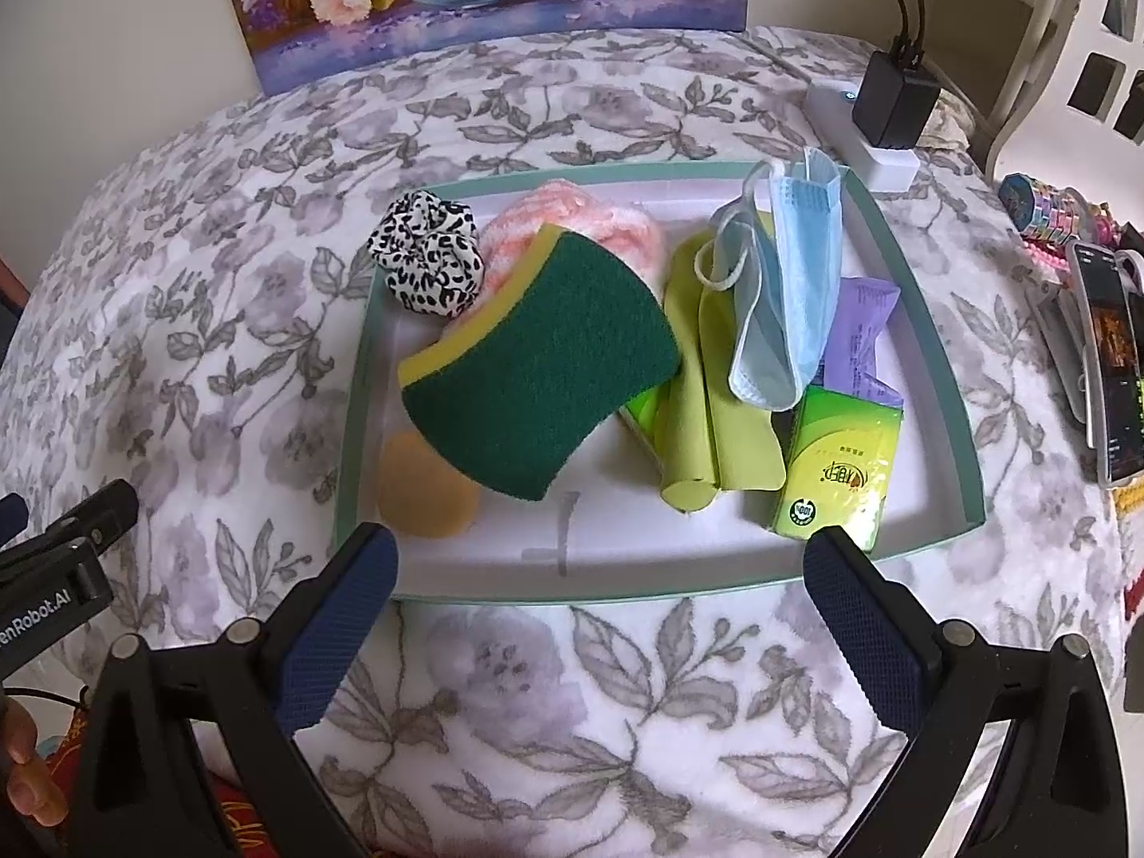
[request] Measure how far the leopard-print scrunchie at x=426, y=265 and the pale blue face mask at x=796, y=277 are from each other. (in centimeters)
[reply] 16.5
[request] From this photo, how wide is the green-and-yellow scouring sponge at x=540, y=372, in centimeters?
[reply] 6.4
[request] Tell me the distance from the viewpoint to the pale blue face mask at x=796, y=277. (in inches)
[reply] 6.5
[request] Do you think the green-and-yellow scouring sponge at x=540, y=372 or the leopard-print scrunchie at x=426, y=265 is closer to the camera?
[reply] green-and-yellow scouring sponge
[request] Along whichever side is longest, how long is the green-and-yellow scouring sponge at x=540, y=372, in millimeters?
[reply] 99
